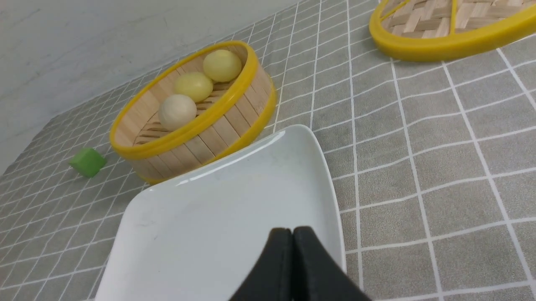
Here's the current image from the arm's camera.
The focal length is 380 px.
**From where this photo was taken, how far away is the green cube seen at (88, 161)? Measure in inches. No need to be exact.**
about 24 in

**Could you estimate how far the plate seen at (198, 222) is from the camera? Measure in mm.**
about 393 mm

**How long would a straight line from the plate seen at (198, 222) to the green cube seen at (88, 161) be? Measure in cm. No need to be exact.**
about 32 cm

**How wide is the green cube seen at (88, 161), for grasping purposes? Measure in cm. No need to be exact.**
about 4 cm

